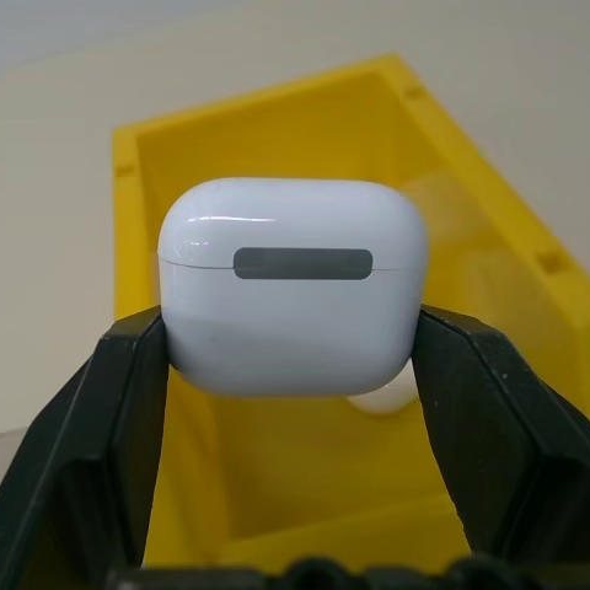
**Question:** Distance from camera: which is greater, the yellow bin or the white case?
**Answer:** the yellow bin

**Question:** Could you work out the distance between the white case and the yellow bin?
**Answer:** Close to 0.068 m.

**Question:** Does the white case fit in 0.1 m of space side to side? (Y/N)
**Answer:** Y

